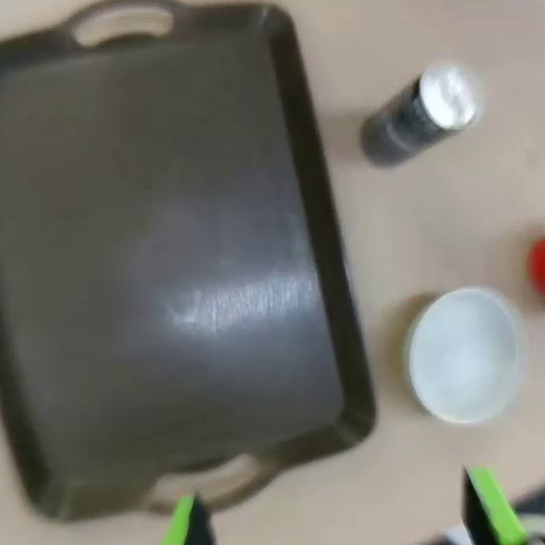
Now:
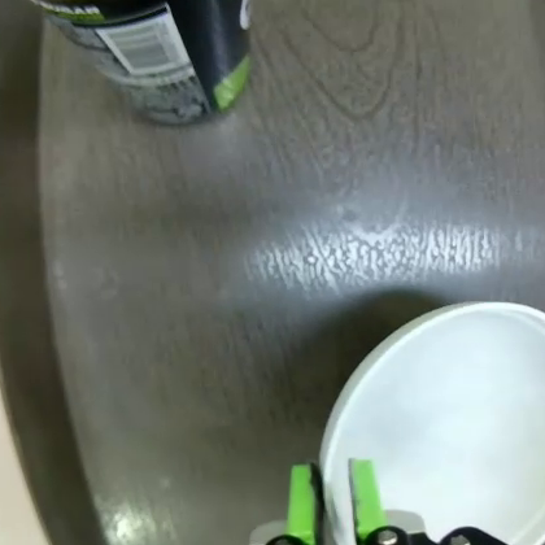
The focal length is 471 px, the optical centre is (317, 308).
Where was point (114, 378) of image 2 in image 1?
[38, 341]
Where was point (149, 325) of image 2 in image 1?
[54, 309]
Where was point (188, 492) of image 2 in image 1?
[82, 406]
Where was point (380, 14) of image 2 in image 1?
[160, 126]
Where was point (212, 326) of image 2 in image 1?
[85, 306]
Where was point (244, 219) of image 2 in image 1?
[96, 249]
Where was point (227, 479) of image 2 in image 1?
[102, 395]
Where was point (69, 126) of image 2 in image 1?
[6, 210]
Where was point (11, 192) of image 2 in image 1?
out of view
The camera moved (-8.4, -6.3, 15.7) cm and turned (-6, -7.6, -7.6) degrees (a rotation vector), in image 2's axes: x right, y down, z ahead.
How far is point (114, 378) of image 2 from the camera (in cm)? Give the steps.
Match in image 1: (38, 341)
Lens distortion: too large to triangulate
Depth by eye ≈ 17.9 cm
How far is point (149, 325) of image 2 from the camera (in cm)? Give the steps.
Match in image 1: (54, 309)
Lens distortion: too large to triangulate
Depth by eye ≈ 17.8 cm
